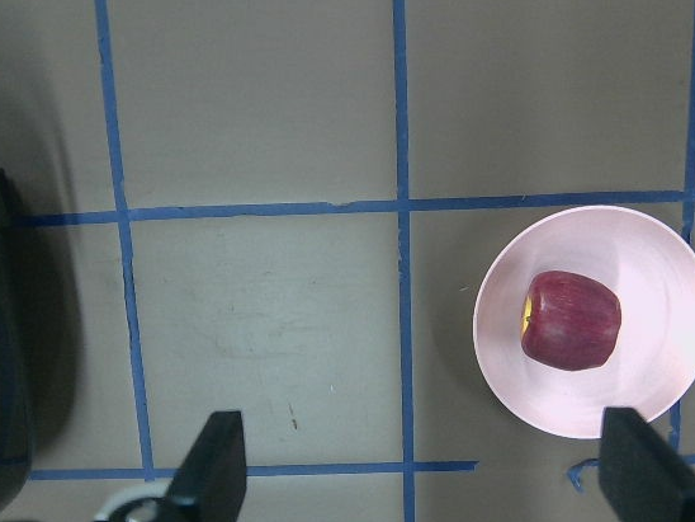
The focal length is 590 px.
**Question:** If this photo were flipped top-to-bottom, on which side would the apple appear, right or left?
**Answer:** Right

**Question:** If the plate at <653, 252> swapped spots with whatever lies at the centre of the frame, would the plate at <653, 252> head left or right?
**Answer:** Left

